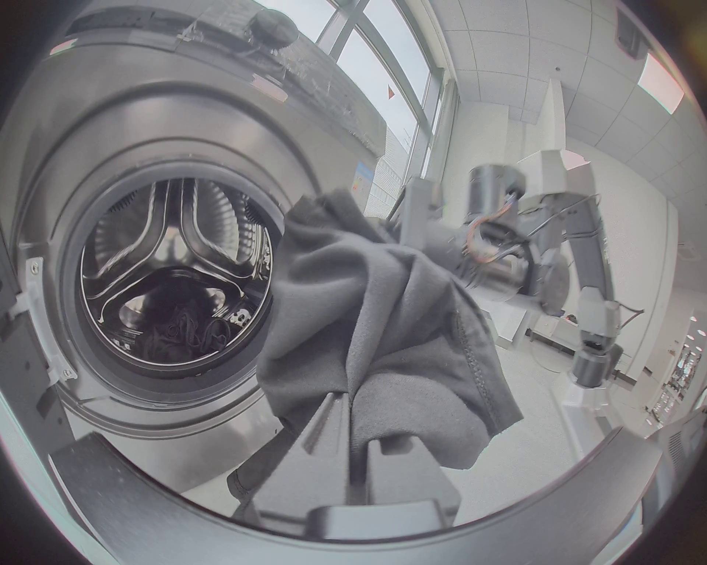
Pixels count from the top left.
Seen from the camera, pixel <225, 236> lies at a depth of 0.44 meters.
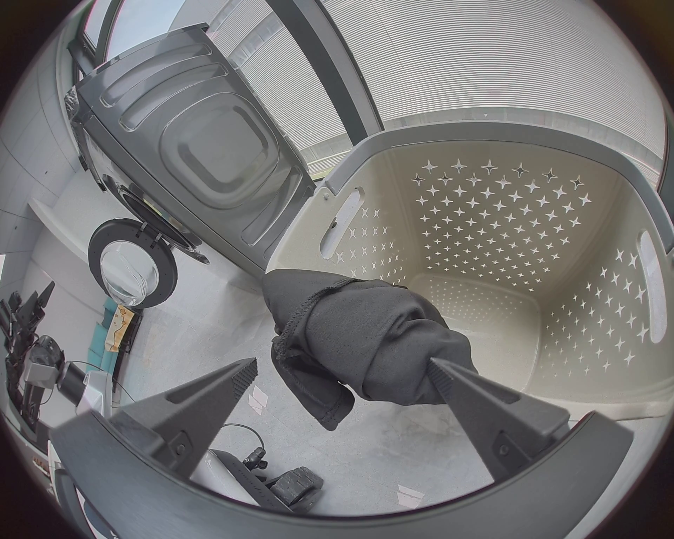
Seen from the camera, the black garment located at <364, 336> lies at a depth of 0.10 meters.
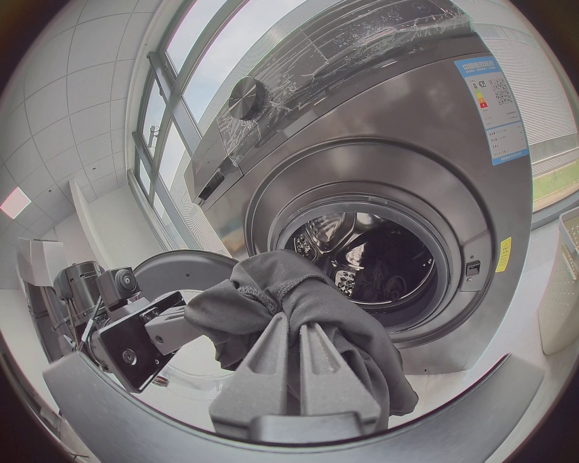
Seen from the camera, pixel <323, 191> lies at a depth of 0.21 meters.
